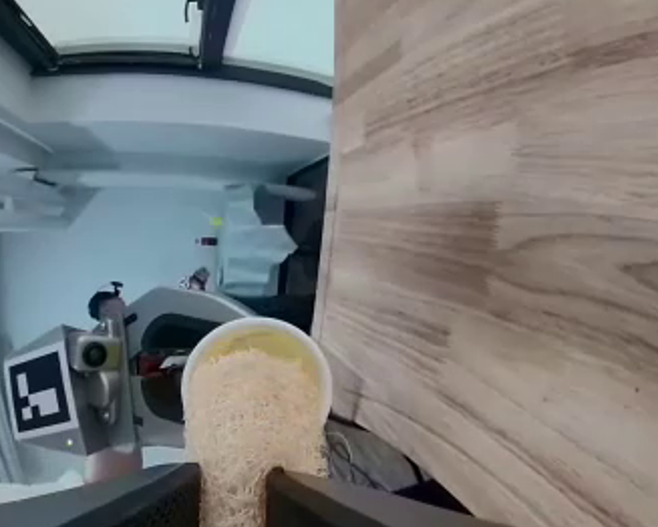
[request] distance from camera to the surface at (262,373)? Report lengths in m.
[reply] 0.110 m.
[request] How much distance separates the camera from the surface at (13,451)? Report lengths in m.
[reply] 1.251 m.
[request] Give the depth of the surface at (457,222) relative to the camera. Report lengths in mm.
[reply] 245 mm.
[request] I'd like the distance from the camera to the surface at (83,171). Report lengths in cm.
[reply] 155.7 cm.
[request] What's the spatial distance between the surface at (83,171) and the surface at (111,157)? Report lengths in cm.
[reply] 21.3 cm.
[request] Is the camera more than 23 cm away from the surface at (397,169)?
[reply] Yep.
